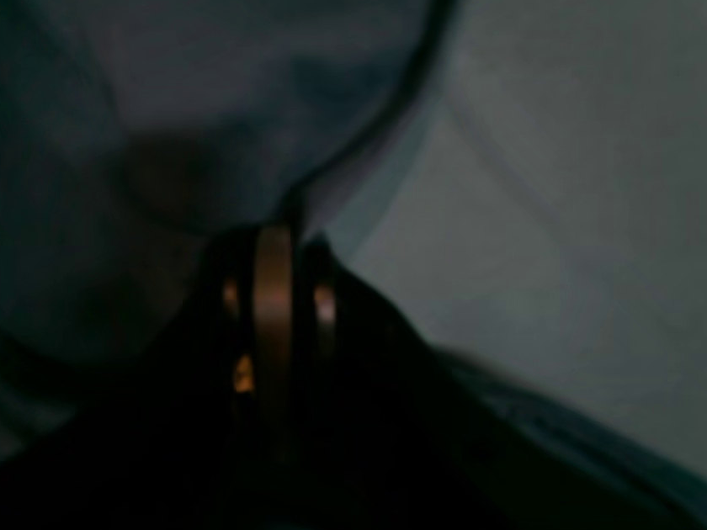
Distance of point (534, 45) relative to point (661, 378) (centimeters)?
Around 6.9 cm.
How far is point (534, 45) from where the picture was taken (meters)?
I'd say 0.095 m.
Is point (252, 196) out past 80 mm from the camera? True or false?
true
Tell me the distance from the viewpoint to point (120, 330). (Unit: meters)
Maybe 0.161 m.
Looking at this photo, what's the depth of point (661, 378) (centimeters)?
About 9.7 cm from the camera.
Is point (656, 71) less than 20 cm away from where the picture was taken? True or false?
true
